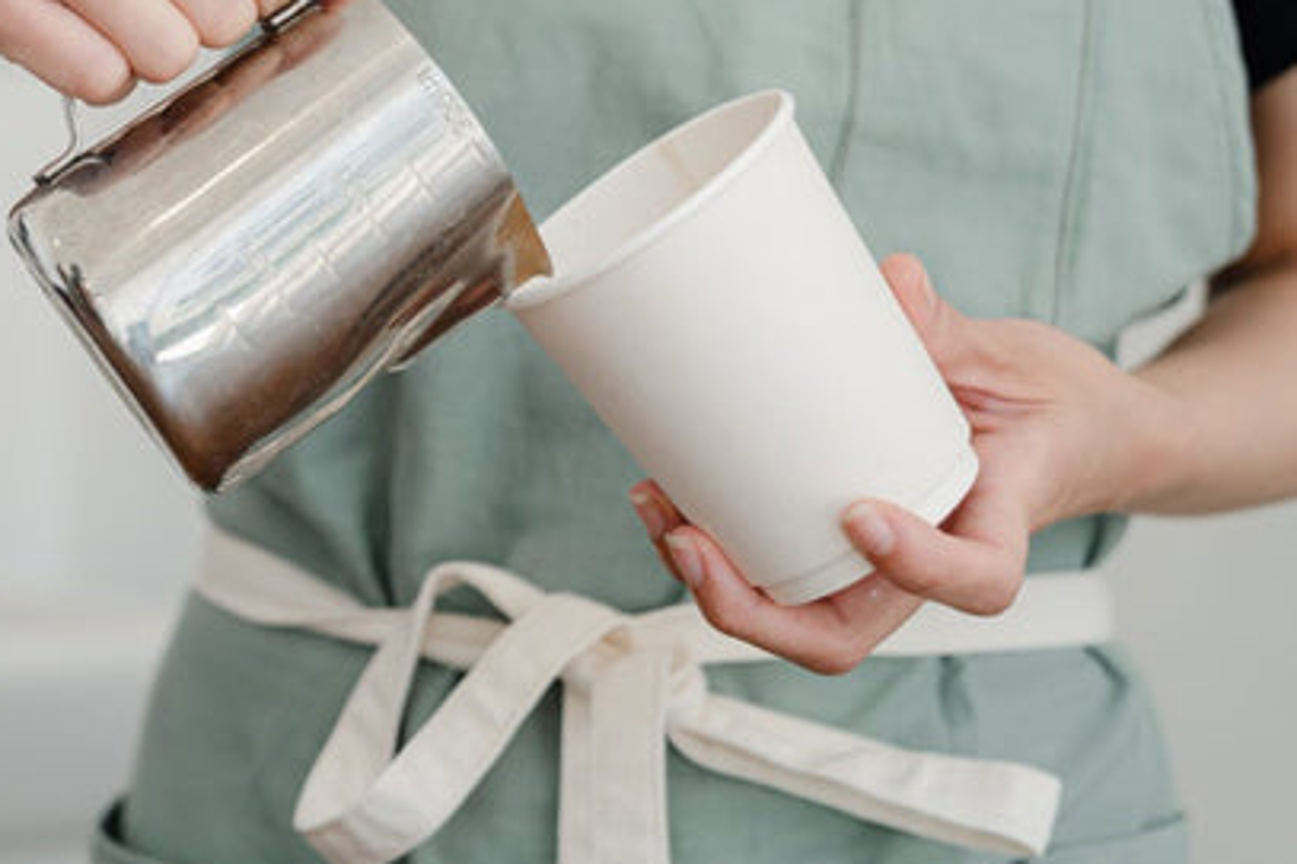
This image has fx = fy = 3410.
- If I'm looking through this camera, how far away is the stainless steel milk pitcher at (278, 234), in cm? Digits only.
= 76.4
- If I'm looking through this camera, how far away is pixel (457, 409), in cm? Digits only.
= 99.0
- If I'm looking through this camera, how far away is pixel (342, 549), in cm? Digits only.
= 98.8
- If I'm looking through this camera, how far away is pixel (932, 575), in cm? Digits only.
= 80.6
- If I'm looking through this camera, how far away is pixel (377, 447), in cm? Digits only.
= 100.5
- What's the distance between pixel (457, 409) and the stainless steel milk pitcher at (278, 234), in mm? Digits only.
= 237
